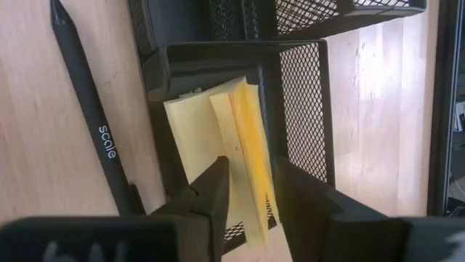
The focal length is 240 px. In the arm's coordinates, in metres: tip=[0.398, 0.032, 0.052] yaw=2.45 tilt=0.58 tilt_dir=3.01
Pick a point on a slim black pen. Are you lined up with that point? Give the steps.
Slim black pen: at (65, 31)
Going straight down, the gripper lands at: (255, 170)
Offset right in the image ≈ -0.076 m
Offset up in the image ≈ 0.065 m
Image right, in the arm's axes = (cos(yaw), sin(yaw)) = (cos(2.45), sin(2.45)) = (-0.770, 0.638)
Image up, in the arm's axes = (-sin(yaw), cos(yaw)) = (-0.638, -0.770)
Move = offset right * image right + offset up * image up = -0.076 * (-0.770, 0.638) + 0.065 * (-0.638, -0.770) = (0.017, -0.099) m
Goal = tip + move = (0.398, 0.032) + (0.017, -0.099) = (0.415, -0.067) m
Length of the move = sqrt(0.017^2 + (-0.099)^2) = 0.100 m
Lined up (within 0.02 m)? 0.100 >= 0.02, so no
